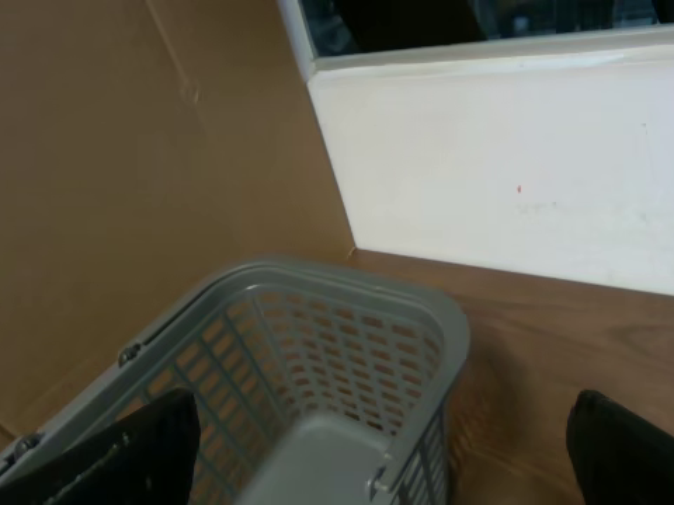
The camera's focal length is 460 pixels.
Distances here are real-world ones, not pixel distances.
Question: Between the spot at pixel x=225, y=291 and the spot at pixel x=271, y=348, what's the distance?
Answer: The distance is about 3.8 in.

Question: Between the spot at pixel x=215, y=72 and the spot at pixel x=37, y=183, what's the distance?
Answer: The distance is about 10.4 in.

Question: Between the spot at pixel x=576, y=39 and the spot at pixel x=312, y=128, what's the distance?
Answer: The distance is about 17.0 in.

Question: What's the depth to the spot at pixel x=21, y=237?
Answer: Roughly 18.7 in from the viewpoint.

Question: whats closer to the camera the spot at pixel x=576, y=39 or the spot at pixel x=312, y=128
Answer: The spot at pixel x=576, y=39 is closest.

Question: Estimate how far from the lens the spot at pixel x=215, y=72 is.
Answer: Somewhere near 24.7 in.

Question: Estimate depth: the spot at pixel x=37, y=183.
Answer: Around 18.9 in.

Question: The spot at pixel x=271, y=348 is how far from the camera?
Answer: Depth: 21.8 in.

